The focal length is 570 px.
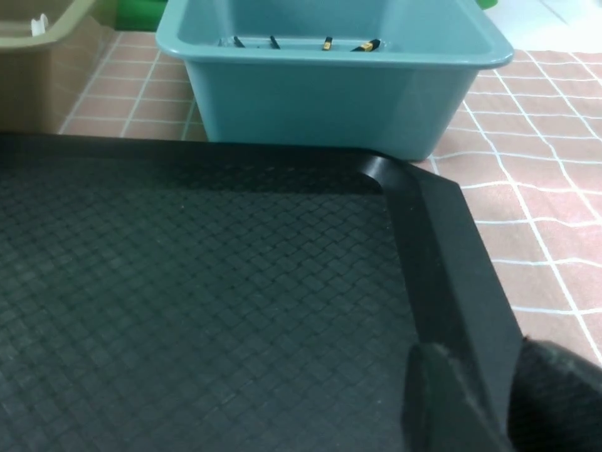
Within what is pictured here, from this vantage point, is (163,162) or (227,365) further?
(163,162)

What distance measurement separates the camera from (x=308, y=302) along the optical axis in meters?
0.305

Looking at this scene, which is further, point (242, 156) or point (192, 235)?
point (242, 156)

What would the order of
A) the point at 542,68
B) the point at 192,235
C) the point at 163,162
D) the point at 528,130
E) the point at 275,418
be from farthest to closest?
the point at 542,68 > the point at 528,130 > the point at 163,162 > the point at 192,235 > the point at 275,418

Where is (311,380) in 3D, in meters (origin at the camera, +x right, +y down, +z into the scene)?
(0.005, 0.072, 0.265)

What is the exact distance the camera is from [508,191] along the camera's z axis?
41.3cm

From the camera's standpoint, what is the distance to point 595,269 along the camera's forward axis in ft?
1.162

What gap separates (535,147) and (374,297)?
23.7 centimetres

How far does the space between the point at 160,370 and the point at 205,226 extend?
0.109 m

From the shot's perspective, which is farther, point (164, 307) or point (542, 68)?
point (542, 68)

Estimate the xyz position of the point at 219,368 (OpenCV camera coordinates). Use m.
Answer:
(-0.039, 0.068, 0.267)

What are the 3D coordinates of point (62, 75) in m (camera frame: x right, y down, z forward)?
(-0.174, -0.110, 0.413)

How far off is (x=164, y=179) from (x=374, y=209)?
144mm

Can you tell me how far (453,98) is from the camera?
1.275 ft

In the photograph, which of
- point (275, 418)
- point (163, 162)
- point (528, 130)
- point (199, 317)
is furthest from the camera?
point (528, 130)

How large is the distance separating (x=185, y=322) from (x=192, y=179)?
130mm

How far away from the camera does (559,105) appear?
0.528 m

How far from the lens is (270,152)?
40.7cm

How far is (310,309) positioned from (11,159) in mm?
247

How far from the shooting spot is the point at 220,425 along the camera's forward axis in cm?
24.4

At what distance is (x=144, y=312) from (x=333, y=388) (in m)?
0.105

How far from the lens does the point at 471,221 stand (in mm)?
332

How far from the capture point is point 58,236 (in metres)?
0.335
